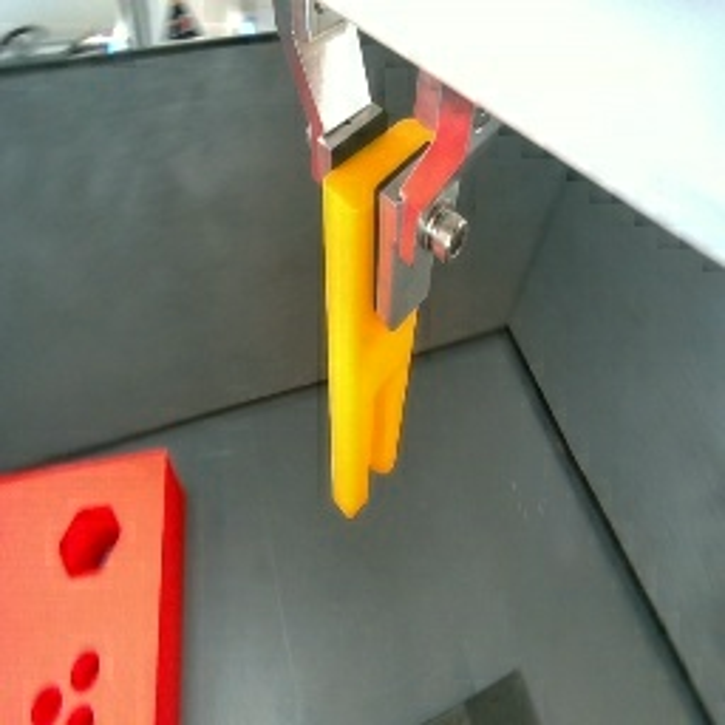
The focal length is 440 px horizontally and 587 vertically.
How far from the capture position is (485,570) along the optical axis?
12.78 inches

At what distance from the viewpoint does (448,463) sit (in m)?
0.364

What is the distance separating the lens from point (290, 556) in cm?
32.2

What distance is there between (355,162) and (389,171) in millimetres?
10

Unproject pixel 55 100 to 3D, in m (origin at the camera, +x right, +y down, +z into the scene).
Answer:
(-0.209, -0.138, 0.307)

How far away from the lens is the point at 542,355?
39.6 cm

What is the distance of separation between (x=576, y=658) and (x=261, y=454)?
253 mm

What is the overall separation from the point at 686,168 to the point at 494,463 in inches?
12.78

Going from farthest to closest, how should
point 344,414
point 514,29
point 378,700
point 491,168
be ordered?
point 491,168 > point 378,700 > point 344,414 > point 514,29

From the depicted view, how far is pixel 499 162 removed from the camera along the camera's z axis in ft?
1.298

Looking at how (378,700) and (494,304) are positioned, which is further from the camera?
(494,304)

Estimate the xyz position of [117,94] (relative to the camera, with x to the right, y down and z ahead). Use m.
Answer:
(-0.171, -0.145, 0.315)

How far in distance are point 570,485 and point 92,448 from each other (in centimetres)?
38.6

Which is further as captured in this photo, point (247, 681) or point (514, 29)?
point (247, 681)

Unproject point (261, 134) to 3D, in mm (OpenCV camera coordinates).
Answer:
(-72, -133, 344)

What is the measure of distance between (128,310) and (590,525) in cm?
38.0

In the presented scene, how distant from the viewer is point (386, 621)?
1.001 feet

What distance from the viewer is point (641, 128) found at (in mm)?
62

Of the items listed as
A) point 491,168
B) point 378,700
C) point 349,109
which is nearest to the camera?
point 349,109

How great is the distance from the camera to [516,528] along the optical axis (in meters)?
0.341

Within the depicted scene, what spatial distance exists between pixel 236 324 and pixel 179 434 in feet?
0.272

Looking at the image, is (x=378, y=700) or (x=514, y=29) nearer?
(x=514, y=29)

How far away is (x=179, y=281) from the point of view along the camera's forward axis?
0.344 metres
